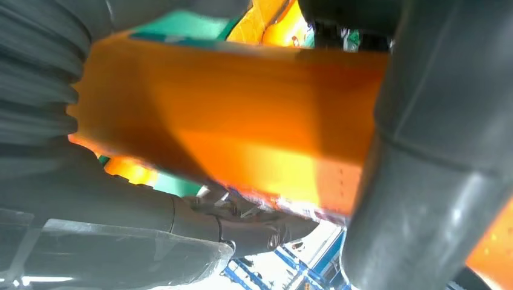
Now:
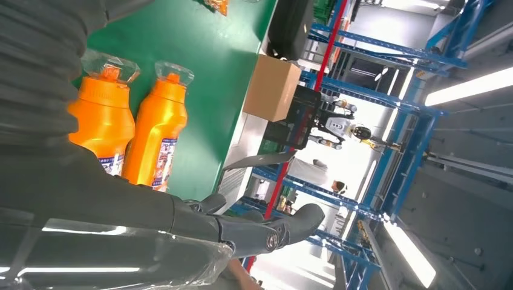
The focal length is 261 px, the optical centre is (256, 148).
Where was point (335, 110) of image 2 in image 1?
hidden
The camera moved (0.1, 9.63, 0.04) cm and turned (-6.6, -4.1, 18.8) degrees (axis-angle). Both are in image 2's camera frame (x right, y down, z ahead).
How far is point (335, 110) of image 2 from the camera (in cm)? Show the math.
In image 1: hidden, so can't triangulate
Depth by eye ≈ 348.3 cm
